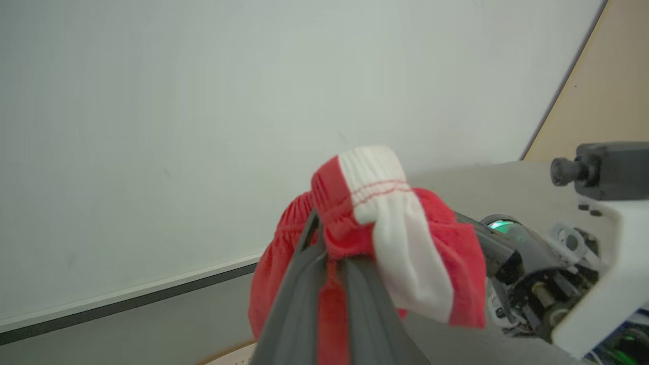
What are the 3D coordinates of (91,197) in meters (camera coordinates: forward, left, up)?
(0.447, 0.438, -0.009)

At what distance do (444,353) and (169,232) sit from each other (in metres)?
0.65

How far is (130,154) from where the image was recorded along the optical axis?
45.0 cm

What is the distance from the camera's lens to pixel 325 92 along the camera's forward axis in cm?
60.2

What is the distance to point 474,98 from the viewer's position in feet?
3.05

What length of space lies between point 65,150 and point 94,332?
435 millimetres

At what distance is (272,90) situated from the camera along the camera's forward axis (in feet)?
1.75

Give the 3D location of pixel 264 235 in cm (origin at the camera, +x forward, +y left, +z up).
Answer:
(72.8, 17.7, -12.5)

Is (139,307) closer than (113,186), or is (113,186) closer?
(113,186)

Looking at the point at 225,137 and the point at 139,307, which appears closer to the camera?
the point at 225,137

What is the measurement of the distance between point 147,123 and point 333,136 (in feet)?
1.40

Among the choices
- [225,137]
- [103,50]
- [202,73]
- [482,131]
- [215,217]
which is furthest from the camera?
[482,131]

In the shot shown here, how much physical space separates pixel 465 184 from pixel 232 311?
2.487ft

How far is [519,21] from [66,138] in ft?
4.30

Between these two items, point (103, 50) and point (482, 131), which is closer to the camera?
point (103, 50)

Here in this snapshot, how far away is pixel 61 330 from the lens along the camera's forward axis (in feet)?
1.73

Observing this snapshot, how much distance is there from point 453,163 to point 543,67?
0.62 m

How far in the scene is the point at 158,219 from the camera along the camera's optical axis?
1.765 feet

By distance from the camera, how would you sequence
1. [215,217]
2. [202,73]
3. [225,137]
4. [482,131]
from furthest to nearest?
[482,131] > [215,217] > [225,137] > [202,73]

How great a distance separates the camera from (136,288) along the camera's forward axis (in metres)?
0.59

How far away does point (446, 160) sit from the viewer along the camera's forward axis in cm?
105.4

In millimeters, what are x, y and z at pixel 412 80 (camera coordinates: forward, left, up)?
(727, -263, 335)

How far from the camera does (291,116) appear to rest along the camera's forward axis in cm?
58.6
